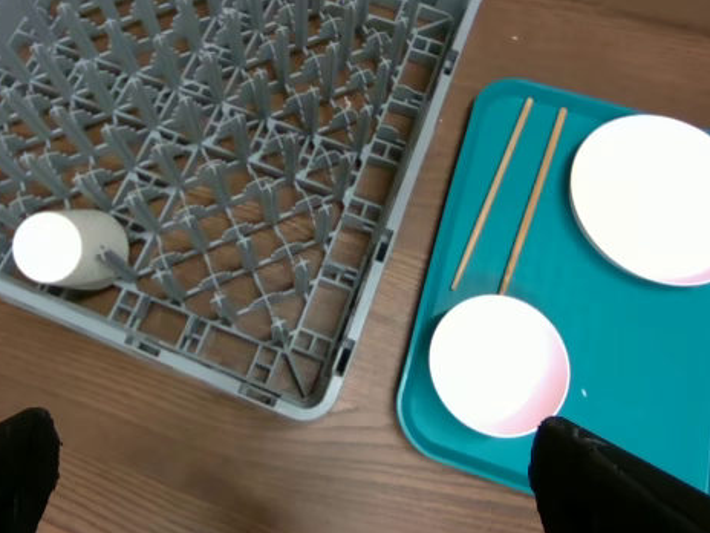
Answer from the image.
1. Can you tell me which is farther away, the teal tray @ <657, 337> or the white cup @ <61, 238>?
teal tray
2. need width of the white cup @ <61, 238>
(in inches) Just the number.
2.4
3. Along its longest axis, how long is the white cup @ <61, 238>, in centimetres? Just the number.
9.8
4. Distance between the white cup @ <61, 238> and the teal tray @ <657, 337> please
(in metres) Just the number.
0.549
